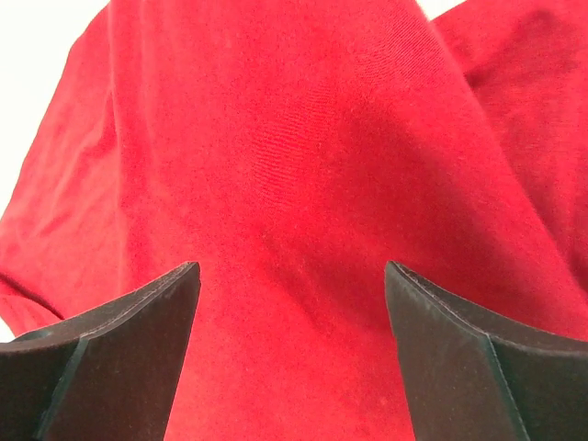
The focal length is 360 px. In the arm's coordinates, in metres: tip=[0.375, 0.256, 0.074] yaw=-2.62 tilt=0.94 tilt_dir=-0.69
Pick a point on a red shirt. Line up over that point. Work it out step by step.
Red shirt: pixel (290, 146)
Going straight down, the gripper lands at: (321, 262)
Gap right in the picture ~ -0.007 m
Gap up in the picture ~ 0.055 m
Picture right, in the arm's axes = (cos(yaw), sin(yaw)) = (cos(-2.62), sin(-2.62)) = (-0.867, -0.498)
Picture up, in the arm's axes = (-sin(yaw), cos(yaw)) = (0.498, -0.867)
Move = gap right * picture right + gap up * picture up = -0.007 * (-0.867, -0.498) + 0.055 * (0.498, -0.867) = (0.033, -0.044) m
New position = tip + move = (0.375, 0.256) + (0.033, -0.044) = (0.408, 0.212) m
Distance to move = sqrt(0.033**2 + (-0.044)**2) = 0.055 m
Already lined up (within 0.02 m)? 0.055 >= 0.02, so no
